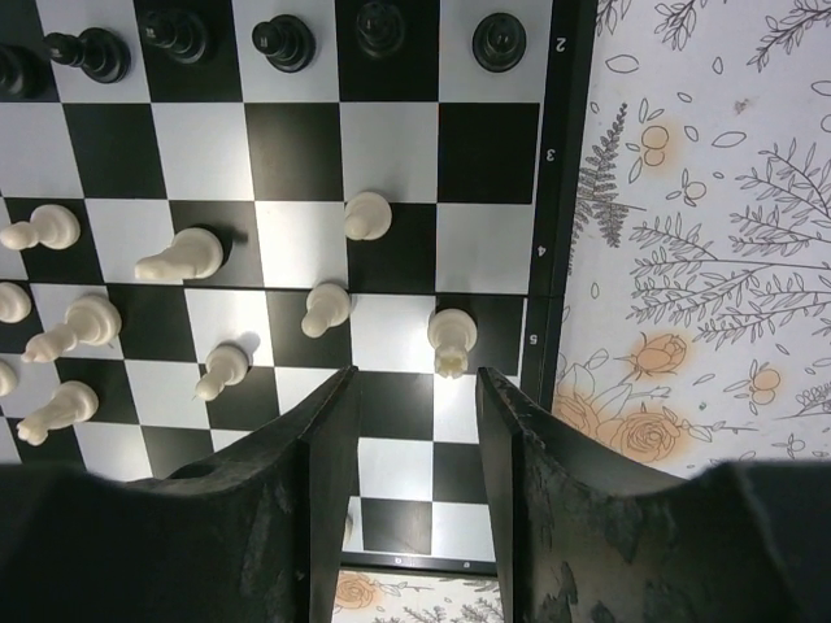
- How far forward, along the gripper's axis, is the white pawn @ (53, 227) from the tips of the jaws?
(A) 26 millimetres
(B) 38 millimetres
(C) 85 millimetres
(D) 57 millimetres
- (D) 57 millimetres
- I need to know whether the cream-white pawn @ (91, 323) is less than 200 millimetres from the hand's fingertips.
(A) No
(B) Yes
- (B) Yes
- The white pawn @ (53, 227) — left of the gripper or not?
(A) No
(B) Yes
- (B) Yes
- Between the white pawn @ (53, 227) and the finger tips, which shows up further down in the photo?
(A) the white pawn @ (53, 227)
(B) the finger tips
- (B) the finger tips
